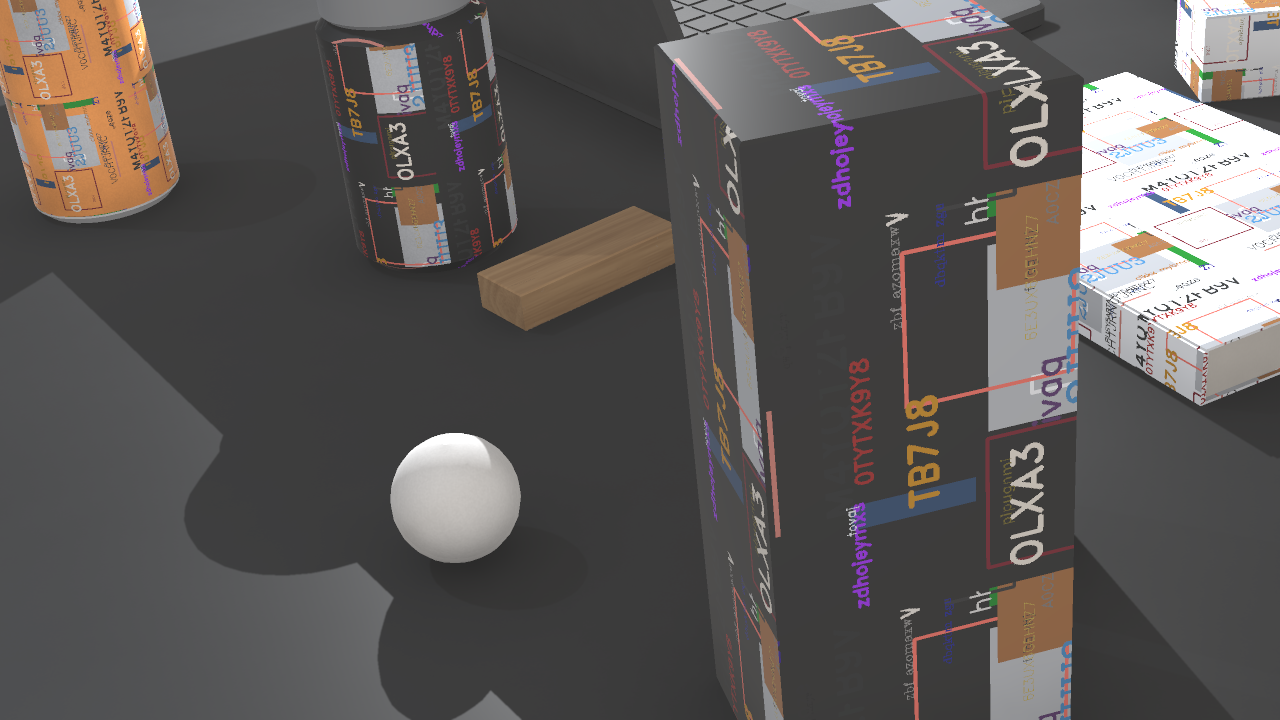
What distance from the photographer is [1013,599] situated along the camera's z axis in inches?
17.36

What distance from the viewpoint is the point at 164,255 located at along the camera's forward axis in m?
0.791

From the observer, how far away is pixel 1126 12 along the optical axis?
930 mm

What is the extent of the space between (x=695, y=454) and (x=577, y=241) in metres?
0.265

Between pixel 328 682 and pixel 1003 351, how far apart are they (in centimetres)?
22.8

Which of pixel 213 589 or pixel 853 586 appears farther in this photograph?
pixel 213 589

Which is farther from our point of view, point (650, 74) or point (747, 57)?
point (650, 74)

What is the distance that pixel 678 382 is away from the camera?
0.655 metres

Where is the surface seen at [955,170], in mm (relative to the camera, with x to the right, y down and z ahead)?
(65, -39, 382)

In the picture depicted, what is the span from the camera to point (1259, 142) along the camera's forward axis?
2.398 feet

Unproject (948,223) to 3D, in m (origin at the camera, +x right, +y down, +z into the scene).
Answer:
(0.065, -0.029, 0.388)

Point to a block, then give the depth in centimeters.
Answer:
(577, 268), 70.6 centimeters

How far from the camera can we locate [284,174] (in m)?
0.856

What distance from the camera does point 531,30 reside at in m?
0.906

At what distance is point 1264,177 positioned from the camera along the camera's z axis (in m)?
0.703

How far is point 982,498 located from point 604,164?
43.2 centimetres

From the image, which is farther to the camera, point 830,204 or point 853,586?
point 853,586

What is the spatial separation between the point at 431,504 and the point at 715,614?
10.2cm
